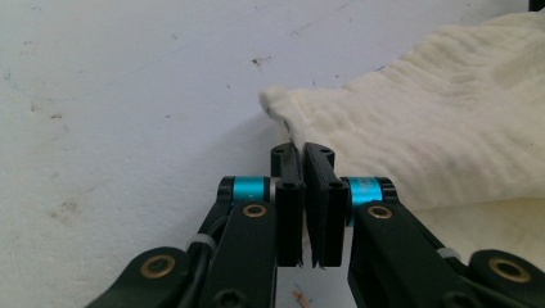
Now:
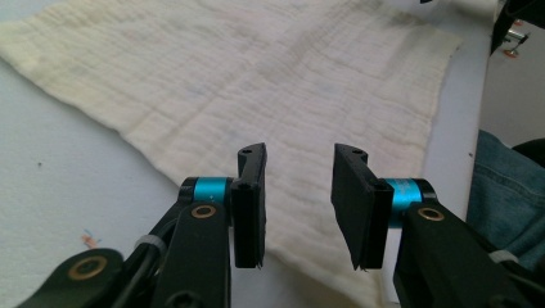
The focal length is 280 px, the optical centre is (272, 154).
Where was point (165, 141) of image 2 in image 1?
hidden
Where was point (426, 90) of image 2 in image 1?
out of view
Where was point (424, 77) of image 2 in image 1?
out of view
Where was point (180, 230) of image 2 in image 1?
on the gripper
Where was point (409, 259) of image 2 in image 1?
on the gripper
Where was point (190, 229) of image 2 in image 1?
on the gripper
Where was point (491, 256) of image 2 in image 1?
on the gripper
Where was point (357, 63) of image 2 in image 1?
out of view
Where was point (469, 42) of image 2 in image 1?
out of view
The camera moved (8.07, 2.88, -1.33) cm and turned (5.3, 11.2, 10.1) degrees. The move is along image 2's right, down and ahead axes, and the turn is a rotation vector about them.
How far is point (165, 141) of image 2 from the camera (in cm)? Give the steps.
In image 1: hidden, so can't triangulate
Depth: about 15.8 cm
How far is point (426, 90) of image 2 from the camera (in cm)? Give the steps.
In image 1: out of view, so can't triangulate
Depth: about 22.8 cm
